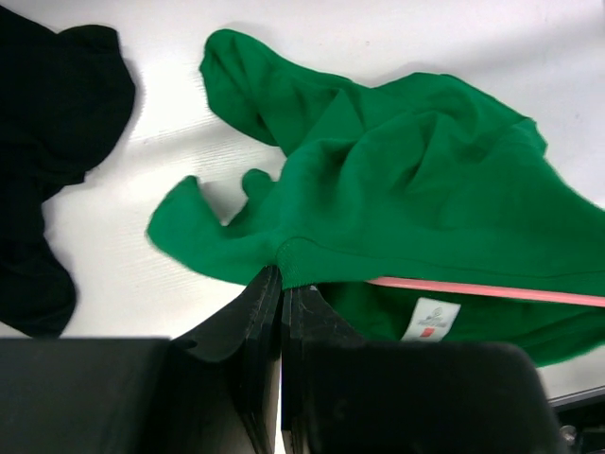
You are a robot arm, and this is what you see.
depth of the point at (124, 218) = 42.1 centimetres
distance camera to the point at (576, 401) = 47.3 centimetres
depth to the point at (410, 405) = 3.0 centimetres
the point at (199, 305) depth estimate = 43.7 centimetres
camera-to-point at (142, 98) distance = 40.8 centimetres
distance from the point at (199, 305) to the point at (142, 98) = 24.4 centimetres
camera-nearest of the point at (319, 311) and the point at (315, 366) = the point at (315, 366)
the point at (315, 366) to the point at (124, 218) straight line = 43.9 centimetres
